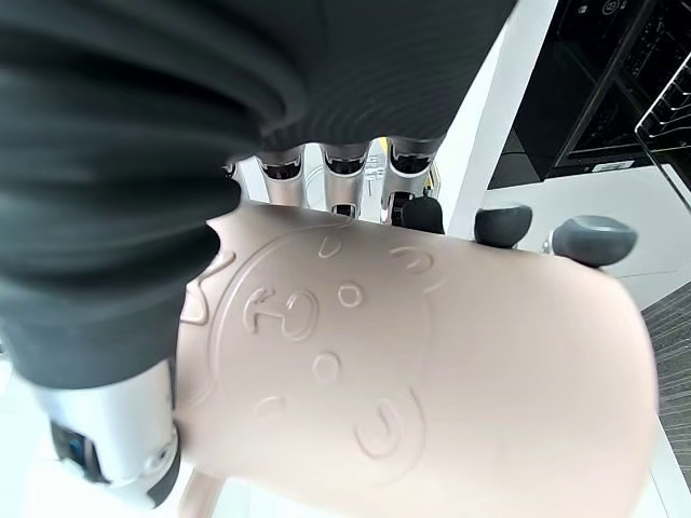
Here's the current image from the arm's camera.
**Judge whether the spot at pixel x=21, y=232 lies more than 0.02 metres away from the camera. Answer yes or no.**
Yes

**what is distance of the spot at pixel x=246, y=370 to the camera**
0.079 metres

**how far away is the spot at pixel x=610, y=247 from the camera in this shot**
0.085 metres

**Distance from the spot at pixel x=609, y=398 to the spot at pixel x=545, y=172?**
0.572 metres

**Along the viewing direction, how far away is the spot at pixel x=102, y=384?**
0.062 metres

